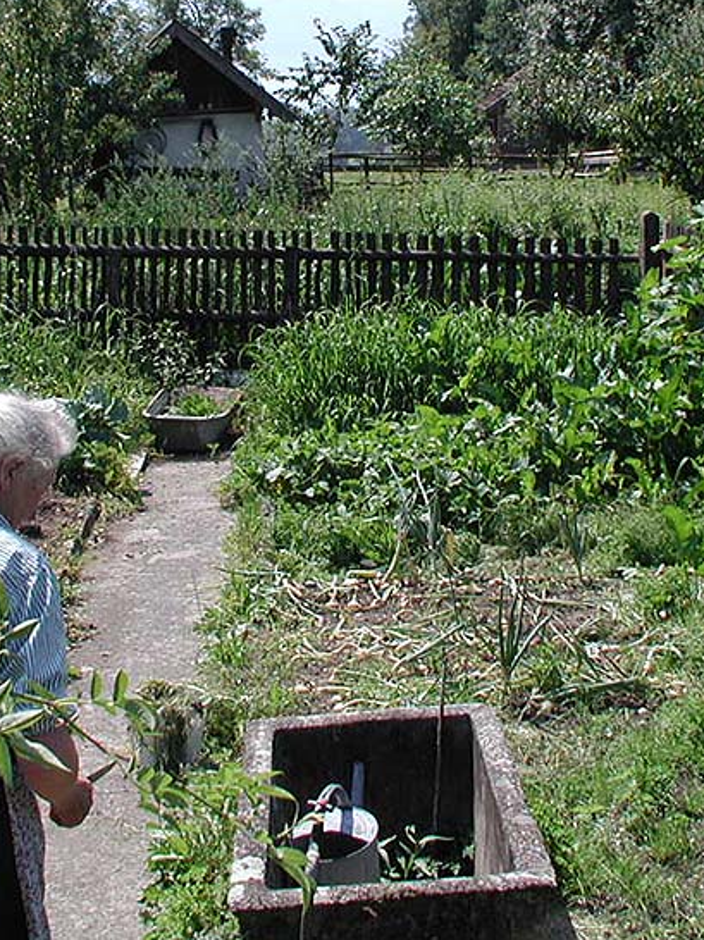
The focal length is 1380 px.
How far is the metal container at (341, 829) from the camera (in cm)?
361.7
